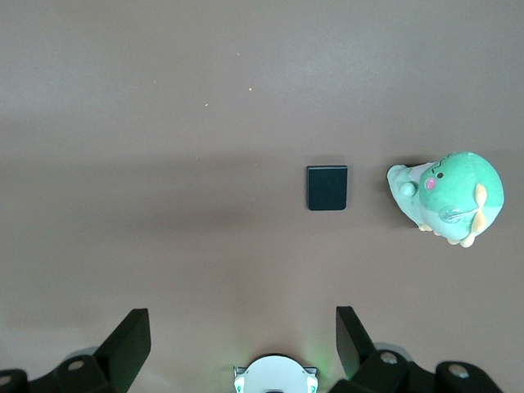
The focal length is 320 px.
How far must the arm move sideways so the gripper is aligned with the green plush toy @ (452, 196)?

26.3 cm right

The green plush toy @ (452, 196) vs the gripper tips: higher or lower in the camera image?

higher

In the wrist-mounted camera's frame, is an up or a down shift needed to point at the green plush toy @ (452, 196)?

up

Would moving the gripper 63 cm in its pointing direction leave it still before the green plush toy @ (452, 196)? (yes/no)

no

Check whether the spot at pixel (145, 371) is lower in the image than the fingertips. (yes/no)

yes

